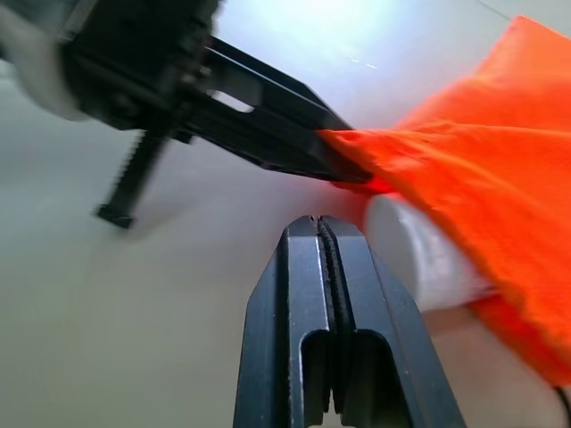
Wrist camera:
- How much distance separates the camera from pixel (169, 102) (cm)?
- approximately 11.0 centimeters
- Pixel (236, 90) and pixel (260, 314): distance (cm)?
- approximately 9.6 centimeters
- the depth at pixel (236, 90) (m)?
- approximately 0.131 meters
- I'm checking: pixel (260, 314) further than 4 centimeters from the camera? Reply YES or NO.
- YES
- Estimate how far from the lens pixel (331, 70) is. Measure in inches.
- approximately 8.9 inches
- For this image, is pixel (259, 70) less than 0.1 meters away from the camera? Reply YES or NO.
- NO
